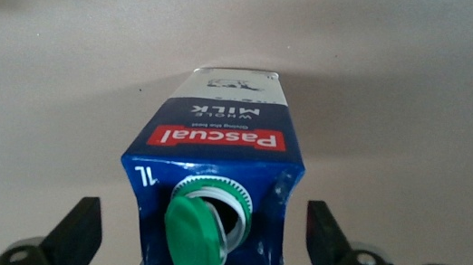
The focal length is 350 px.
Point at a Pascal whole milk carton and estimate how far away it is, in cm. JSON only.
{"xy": [215, 173], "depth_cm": 13.1}
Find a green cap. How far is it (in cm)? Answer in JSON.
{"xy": [193, 245], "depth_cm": 11.6}
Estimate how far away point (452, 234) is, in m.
0.337
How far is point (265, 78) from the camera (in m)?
0.283
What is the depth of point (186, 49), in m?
0.313
